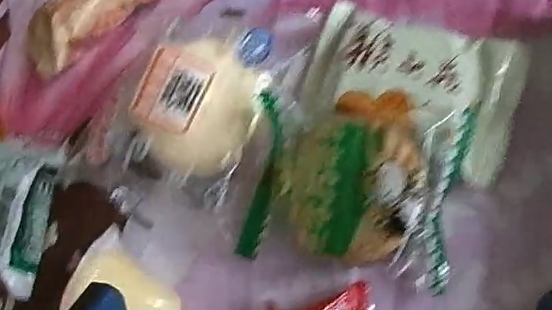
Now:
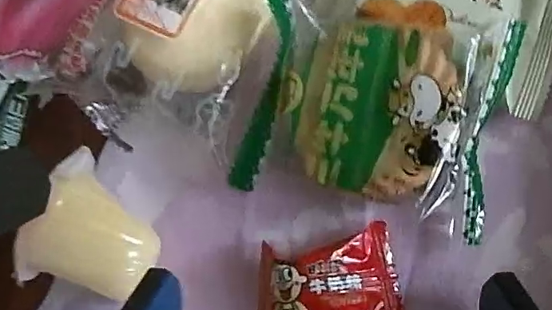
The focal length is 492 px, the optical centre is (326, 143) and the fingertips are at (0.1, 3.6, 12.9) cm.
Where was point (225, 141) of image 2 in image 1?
[231, 219]
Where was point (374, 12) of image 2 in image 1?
[349, 106]
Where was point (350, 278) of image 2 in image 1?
out of view
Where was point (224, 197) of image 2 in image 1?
[232, 265]
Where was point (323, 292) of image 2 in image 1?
out of view
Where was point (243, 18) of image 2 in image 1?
[240, 114]
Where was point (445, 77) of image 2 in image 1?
[408, 161]
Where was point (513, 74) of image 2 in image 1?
[471, 149]
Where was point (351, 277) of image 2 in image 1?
out of view
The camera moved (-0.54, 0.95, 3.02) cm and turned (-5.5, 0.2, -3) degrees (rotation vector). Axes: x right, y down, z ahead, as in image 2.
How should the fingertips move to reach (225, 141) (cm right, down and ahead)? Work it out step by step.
In image 1: (231, 219)
Lens distortion: small
Corrected for the turn = (231, 219) rotated by (5.5, -0.2, 3) degrees = (228, 166)
Disparity in y = 166 − 141 = 25 px
Pixels from centre = 166 − 143 = 23 px
Depth = (focal length × move down − pixels from centre × move ahead) / disparity = (492 × 0.95 − 23 × 3.02) / 25 = (467.4 − 69.46) / 25 = 397.94 / 25 = 15.9 cm
Right of the camera = (x − centre x) × depth / focal length = (225 − 326) × 15.9 / 492 = -3.3 cm
Down from the camera = (y − centre y) × depth / focal length = (141 − 143) × 15.9 / 492 = -0.1 cm
Offset = (right, down, depth) − fingertips = (-3.3, -0.1, 15.9) − (0.1, 3.6, 12.9) = (-3.4, -3.7, 3.0) cm
Between the fingers? no
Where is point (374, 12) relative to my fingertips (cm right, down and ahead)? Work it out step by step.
In image 1: (349, 106)
Lens distortion: small
Corrected for the turn = (349, 106) rotated by (5.5, -0.2, 3) degrees = (351, 59)
Disparity in y = 59 − 12 = 47 px
Pixels from centre = 59 − 143 = -84 px
Depth = (focal length × move down − pixels from centre × move ahead) / disparity = (492 × 0.95 − (-84) × 3.02) / 47 = (467.4 − (-253.68)) / 47 = 721.08 / 47 = 15.3 cm
Right of the camera = (x − centre x) × depth / focal length = (374 − 326) × 15.3 / 492 = 1.5 cm
Down from the camera = (y − centre y) × depth / focal length = (12 − 143) × 15.3 / 492 = -4.1 cm
Offset = (right, down, depth) − fingertips = (1.5, -4.1, 15.3) − (0.1, 3.6, 12.9) = (1.4, -7.7, 2.4) cm
Between the fingers? no
